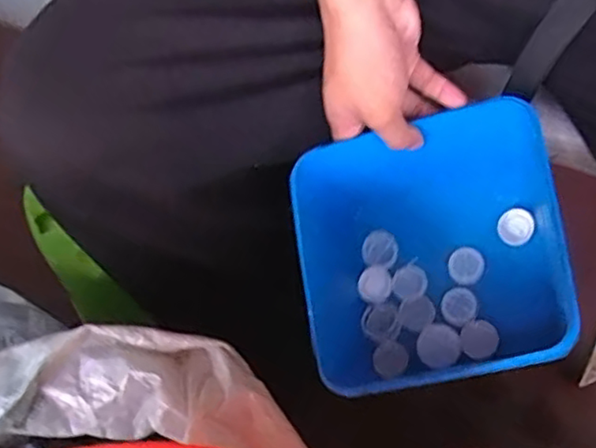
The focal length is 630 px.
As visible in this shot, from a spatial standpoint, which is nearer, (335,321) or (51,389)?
(51,389)

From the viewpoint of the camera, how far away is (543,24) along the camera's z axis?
0.43m

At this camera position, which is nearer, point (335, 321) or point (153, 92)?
point (153, 92)

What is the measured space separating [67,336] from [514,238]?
1.202 feet

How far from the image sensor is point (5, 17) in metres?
1.32

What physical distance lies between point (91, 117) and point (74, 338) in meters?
0.17

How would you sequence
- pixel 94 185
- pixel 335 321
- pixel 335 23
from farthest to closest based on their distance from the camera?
pixel 335 321 → pixel 94 185 → pixel 335 23

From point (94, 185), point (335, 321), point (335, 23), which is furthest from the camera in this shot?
point (335, 321)

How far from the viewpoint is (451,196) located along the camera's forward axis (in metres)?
0.56

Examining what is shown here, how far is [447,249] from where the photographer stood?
55.2 cm

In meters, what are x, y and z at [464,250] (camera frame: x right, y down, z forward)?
(0.147, 0.024, 0.538)

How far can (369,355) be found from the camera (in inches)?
21.37

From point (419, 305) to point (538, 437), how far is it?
38.3 cm

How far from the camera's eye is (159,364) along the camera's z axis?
0.49 m

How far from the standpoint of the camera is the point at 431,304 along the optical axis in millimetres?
538

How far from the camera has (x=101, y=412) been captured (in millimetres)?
496

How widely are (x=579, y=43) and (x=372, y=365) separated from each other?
0.977 feet

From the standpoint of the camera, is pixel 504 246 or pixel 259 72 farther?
pixel 504 246

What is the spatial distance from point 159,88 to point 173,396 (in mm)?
219

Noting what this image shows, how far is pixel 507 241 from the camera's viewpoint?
52.8 cm

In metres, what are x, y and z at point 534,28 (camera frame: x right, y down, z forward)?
(0.165, -0.133, 0.438)

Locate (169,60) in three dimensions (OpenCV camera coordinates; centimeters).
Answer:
(-7.9, -10.1, 44.3)

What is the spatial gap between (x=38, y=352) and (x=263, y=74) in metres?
0.27
